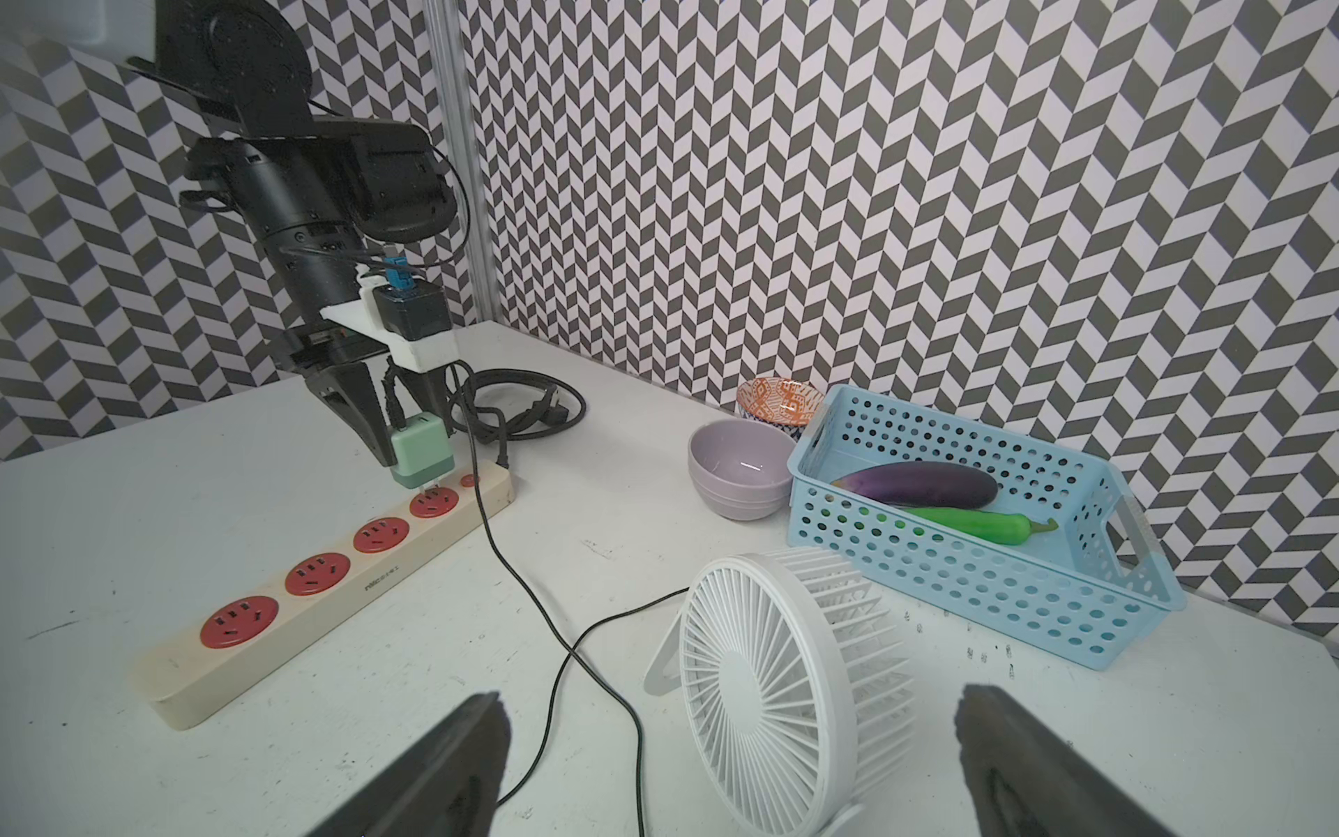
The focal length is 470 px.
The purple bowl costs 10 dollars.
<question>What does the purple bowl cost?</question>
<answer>10 dollars</answer>
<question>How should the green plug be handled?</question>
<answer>Grip the body, not the cord</answer>
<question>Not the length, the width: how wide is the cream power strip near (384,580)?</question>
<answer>51 mm</answer>
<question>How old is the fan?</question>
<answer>I can't tell the fan's age from the photo.</answer>
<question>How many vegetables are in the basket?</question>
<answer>There are two vegetables in the basket.</answer>
